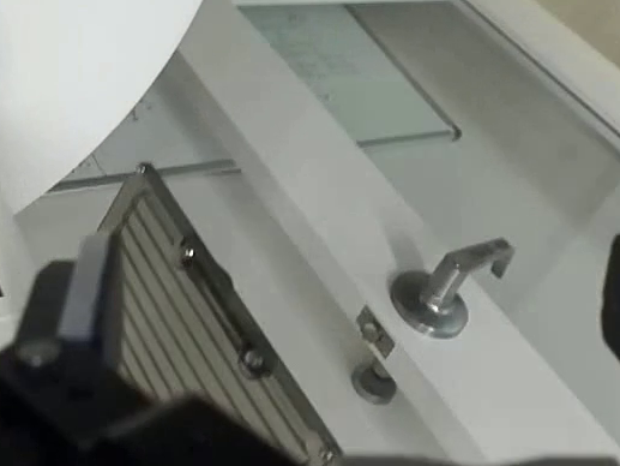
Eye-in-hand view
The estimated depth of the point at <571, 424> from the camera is 3 feet.
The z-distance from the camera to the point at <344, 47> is 6 feet.
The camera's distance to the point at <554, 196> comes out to 5 feet.
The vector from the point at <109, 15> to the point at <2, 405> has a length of 2 feet.
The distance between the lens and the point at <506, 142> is 6 feet.
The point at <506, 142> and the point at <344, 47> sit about 1 foot from each other.
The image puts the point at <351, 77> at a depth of 5 feet.
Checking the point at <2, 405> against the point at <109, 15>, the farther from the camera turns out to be the point at <109, 15>.
